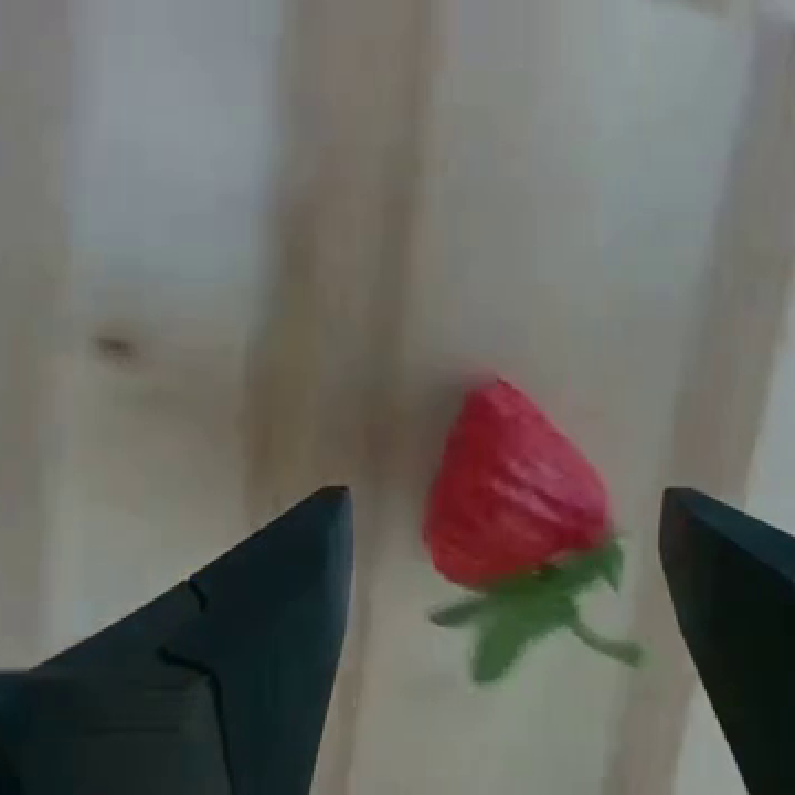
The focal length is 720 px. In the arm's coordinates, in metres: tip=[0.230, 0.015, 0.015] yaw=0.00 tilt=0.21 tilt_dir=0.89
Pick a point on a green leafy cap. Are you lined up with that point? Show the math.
Green leafy cap: pixel (528, 608)
Going straight down, the gripper lands at: (516, 497)
Offset right in the picture: about 0.004 m
Offset up in the picture: about -0.023 m
Picture right, in the arm's axes = (cos(yaw), sin(yaw)) = (cos(0.00), sin(0.00)) = (1.000, 0.000)
Picture up, in the arm's axes = (-sin(yaw), cos(yaw)) = (0.000, 1.000)
Move = offset right * picture right + offset up * picture up = 0.004 * (1.000, 0.000) + (-0.023) * (0.000, 1.000) = (0.004, -0.023) m
New position = tip + move = (0.230, 0.015) + (0.004, -0.023) = (0.234, -0.008) m
Distance to move = sqrt(0.004^2 + (-0.023)^2) = 0.023 m
Lined up (within 0.02 m)? 0.023 >= 0.02, so no
